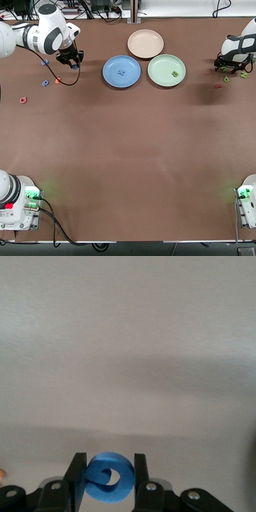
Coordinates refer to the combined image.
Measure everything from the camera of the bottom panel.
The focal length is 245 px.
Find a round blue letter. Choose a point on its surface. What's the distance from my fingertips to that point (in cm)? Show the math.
Where the fingertips would meet: pixel (109, 474), depth ≈ 16.4 cm
Round blue letter: pixel (108, 478), depth ≈ 15.0 cm
Ahead = object depth - fingertip depth = 15.0 - 16.4 = -1.4 cm
Right of the fingertips ≈ 0.0 cm
Down from the fingertips ≈ -0.3 cm
Distance = √(ahead² + right² + down²) = √((-1.4)² + 0.0² + (-0.3)²) = 1.4 cm
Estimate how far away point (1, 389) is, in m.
0.201
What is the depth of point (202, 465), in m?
0.217
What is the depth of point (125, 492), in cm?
15.0
